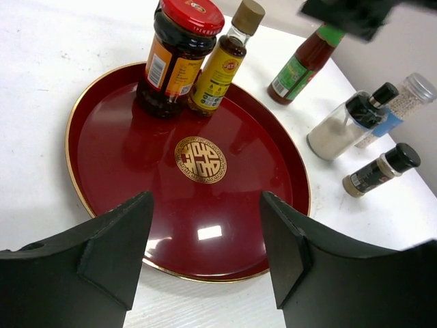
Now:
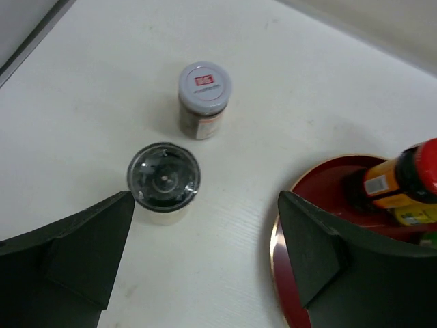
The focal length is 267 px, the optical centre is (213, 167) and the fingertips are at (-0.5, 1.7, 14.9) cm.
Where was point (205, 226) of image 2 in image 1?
out of view
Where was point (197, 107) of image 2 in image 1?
out of view
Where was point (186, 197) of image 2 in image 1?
out of view
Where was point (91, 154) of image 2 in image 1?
out of view
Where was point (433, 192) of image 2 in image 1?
[199, 34]
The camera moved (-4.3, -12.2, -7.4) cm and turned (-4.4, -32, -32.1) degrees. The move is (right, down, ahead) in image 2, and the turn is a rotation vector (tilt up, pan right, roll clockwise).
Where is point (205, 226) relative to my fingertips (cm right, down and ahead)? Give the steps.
Same point in image 1: out of view, so can't triangulate
Estimated depth ≈ 34.9 cm
Right of the camera = (x - centre x) * depth / focal length = (205 - 213) * 34.9 / 267 = -1.0 cm
Down from the camera = (y - centre y) * depth / focal length = (226 - 167) * 34.9 / 267 = 7.7 cm
Offset = (right, down, depth) - fingertips = (-1.0, 7.7, 34.9) - (-0.5, 1.7, 14.9) = (-0.5, 6.0, 20.0) cm
Would the fingertips close on that exact spot? no
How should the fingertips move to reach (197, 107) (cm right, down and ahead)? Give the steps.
Same point in image 1: out of view, so can't triangulate
Estimated depth ≈ 29.6 cm
Right of the camera = (x - centre x) * depth / focal length = (197 - 213) * 29.6 / 267 = -1.8 cm
Down from the camera = (y - centre y) * depth / focal length = (107 - 167) * 29.6 / 267 = -6.7 cm
Offset = (right, down, depth) - fingertips = (-1.8, -6.7, 29.6) - (-0.5, 1.7, 14.9) = (-1.3, -8.4, 14.7) cm
Would the fingertips close on that exact spot? no
